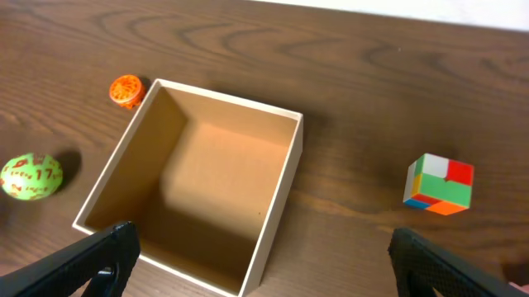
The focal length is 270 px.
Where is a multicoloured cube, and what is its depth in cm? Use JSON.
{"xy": [438, 183], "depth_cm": 28.1}
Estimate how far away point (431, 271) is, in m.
0.073
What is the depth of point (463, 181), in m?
0.279
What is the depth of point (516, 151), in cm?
32.9
